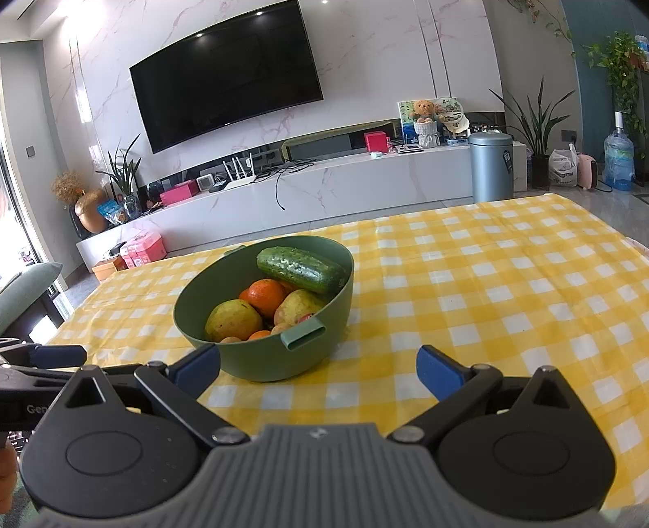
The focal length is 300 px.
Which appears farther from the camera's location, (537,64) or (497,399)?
(537,64)

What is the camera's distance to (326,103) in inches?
66.76

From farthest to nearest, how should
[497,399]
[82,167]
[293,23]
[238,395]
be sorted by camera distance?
[82,167], [293,23], [238,395], [497,399]

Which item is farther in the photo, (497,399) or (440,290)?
(440,290)

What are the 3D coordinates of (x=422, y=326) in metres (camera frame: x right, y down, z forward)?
(0.105, 0.065, 0.311)

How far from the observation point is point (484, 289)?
13.16 inches

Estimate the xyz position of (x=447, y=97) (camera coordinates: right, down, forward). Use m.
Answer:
(0.765, -1.031, 1.589)

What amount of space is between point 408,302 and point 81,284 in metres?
2.719

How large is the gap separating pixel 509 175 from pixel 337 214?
3.296ft

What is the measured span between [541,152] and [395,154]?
1.021m

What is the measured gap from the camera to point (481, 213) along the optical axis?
51.9 cm

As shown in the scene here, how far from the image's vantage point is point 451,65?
1.501 m

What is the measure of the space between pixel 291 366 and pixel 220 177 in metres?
1.945

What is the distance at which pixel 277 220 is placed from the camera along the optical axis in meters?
1.811

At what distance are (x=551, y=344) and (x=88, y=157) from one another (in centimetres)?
289.4

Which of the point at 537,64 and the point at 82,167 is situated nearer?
the point at 537,64

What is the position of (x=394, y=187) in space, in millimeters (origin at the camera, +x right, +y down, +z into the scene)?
(395, -436, 1673)

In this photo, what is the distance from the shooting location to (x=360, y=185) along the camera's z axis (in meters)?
1.687

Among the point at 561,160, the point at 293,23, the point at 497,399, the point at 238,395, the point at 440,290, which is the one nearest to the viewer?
the point at 497,399

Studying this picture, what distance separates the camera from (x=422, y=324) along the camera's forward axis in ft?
1.024

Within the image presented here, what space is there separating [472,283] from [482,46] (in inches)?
77.05

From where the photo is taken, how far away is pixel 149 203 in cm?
204.5

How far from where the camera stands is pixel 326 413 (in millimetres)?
241
